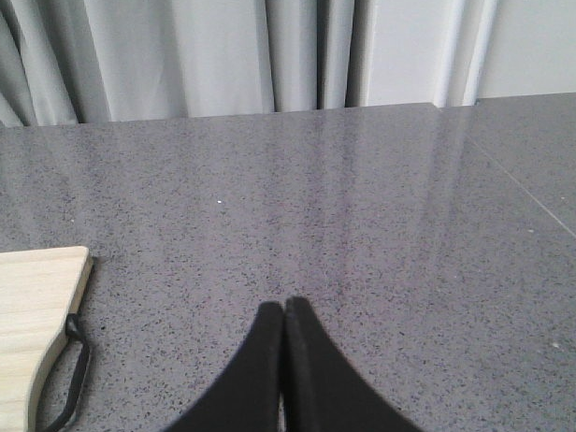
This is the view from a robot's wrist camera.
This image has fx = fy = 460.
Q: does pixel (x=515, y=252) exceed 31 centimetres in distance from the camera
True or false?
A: true
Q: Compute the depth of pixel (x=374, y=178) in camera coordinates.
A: 55.1 centimetres
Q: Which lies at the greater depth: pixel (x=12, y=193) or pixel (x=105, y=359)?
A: pixel (x=12, y=193)
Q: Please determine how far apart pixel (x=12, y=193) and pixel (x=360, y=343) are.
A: 43.0 centimetres
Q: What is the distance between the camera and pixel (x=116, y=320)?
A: 37.0 centimetres
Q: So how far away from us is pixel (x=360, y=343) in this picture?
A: 34.8 centimetres
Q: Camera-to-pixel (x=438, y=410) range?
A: 30.2 centimetres
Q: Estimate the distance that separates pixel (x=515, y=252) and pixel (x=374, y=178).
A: 17.9 centimetres
